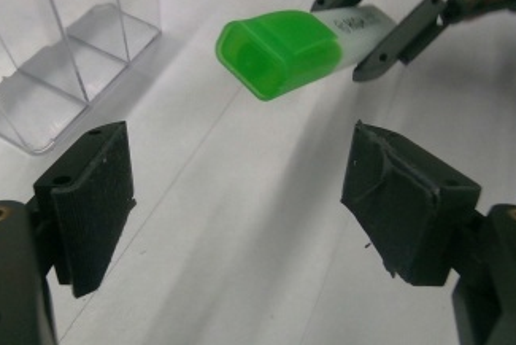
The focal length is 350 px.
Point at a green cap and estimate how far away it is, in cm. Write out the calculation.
Pixel: (278, 48)
Endpoints: (263, 15), (295, 88)
Span in pixels = √((295 - 263)² + (88 - 15)²) = 80 px
Actual span ≈ 2.5 cm
Depth = focal length · actual span / span in pixels = 350 · 2.5 / 80 = 10.9 cm
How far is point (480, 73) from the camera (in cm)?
25.6
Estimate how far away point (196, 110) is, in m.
0.216
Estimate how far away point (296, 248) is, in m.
0.176
